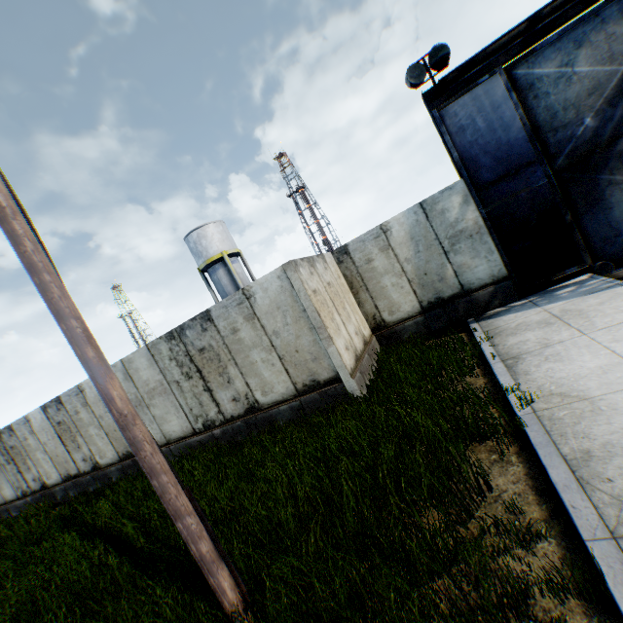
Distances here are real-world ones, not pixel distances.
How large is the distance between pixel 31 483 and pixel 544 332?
729 inches

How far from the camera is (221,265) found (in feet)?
93.3

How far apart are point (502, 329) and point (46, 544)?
12.1 m

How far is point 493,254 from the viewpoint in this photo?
332 inches

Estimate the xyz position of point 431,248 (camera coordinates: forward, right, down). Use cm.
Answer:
(889, 343, -179)

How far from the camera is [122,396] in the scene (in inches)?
125

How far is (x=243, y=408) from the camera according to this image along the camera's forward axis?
8.22 m

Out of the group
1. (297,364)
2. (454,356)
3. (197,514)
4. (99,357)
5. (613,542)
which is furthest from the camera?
(297,364)

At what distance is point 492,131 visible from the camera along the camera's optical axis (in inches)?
308

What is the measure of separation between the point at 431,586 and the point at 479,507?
102 centimetres

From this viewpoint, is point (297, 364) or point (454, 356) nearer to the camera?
point (454, 356)

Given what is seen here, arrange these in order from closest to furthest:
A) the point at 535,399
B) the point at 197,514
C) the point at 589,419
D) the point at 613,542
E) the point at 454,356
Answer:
the point at 613,542, the point at 197,514, the point at 589,419, the point at 535,399, the point at 454,356

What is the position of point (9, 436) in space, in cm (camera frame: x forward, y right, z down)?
(1243, -1206, 499)

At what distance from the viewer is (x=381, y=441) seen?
199 inches

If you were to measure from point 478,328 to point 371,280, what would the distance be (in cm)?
326

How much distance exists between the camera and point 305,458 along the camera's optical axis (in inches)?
223

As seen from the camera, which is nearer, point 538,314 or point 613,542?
point 613,542

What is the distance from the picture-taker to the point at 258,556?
381cm

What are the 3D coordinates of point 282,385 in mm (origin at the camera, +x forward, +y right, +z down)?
(7664, -707, 1832)

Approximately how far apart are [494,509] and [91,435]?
12190 mm

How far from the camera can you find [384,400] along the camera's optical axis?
602 cm

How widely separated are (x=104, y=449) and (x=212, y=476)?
6.13m

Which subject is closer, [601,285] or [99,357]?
[99,357]
